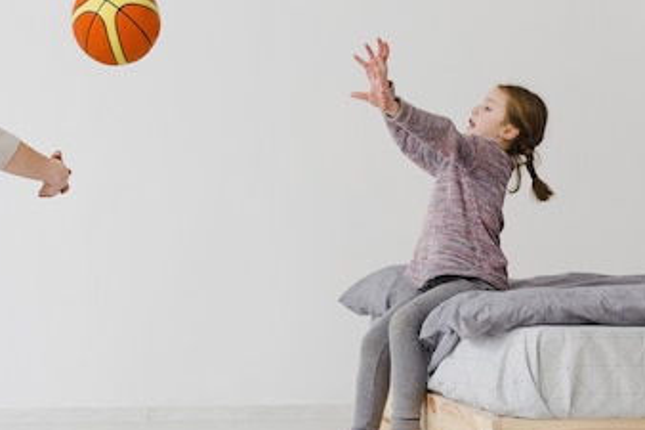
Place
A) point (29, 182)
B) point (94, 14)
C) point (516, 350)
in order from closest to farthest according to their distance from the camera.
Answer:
1. point (516, 350)
2. point (94, 14)
3. point (29, 182)

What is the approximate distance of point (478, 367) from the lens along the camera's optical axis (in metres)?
2.55

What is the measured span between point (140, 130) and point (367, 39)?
2.81 ft

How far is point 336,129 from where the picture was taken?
15.7 ft

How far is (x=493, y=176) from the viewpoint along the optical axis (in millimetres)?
2959

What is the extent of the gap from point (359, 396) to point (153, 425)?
1680 mm

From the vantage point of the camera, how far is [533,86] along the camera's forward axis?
196 inches

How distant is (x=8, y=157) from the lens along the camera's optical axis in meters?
2.67

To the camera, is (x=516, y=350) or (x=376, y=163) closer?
(x=516, y=350)

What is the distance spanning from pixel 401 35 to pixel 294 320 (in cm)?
105

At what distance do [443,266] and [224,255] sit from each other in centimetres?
190

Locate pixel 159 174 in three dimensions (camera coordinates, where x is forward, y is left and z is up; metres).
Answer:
(4.64, 0.54, 0.13)

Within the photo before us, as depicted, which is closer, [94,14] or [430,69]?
[94,14]

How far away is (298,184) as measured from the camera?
4766 mm

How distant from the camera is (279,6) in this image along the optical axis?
4763 millimetres

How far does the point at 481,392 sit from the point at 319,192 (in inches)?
91.3

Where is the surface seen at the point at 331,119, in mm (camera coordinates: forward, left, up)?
(4789, -29, 327)

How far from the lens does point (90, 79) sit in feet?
15.0

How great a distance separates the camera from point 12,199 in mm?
4528

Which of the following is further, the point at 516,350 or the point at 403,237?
the point at 403,237

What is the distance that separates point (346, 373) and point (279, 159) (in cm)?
76

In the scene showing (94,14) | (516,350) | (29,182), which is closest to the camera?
(516,350)

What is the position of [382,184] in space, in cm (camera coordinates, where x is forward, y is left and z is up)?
(482, -21, 11)
